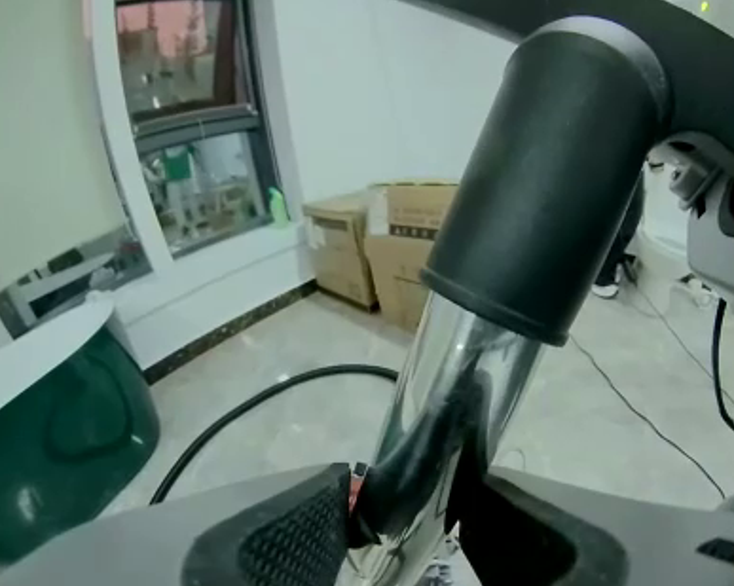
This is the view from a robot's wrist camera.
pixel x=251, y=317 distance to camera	1.5 metres
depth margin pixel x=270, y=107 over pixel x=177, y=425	0.5 metres
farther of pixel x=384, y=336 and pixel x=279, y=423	pixel x=384, y=336
